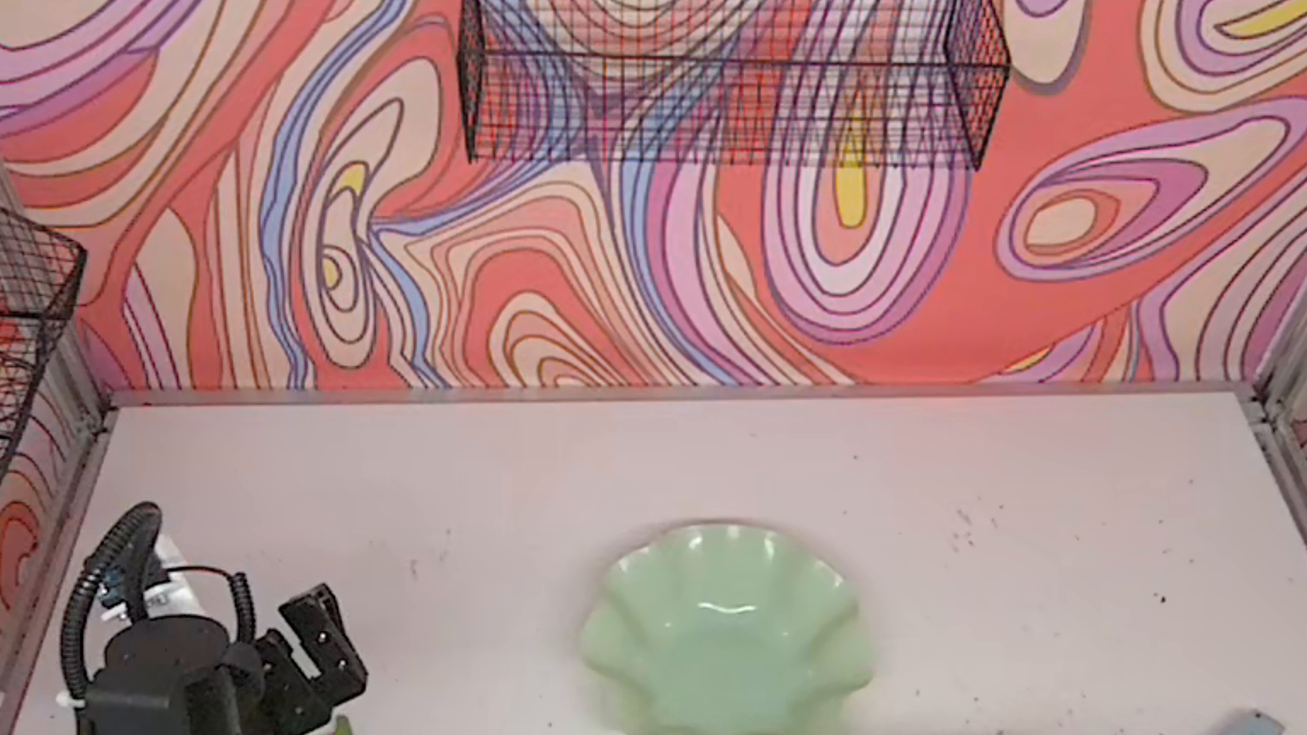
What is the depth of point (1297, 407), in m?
1.279
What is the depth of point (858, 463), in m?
1.196
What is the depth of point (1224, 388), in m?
1.281
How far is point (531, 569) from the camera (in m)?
1.102
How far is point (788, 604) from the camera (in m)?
1.038
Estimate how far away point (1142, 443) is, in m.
1.220
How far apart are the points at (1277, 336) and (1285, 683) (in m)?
0.389
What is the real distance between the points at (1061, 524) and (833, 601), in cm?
25.9
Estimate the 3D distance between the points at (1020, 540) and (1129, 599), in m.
0.105
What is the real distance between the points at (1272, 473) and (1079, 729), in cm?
38.3
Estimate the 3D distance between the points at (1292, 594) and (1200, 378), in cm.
28.8
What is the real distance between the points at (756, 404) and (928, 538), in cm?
24.3
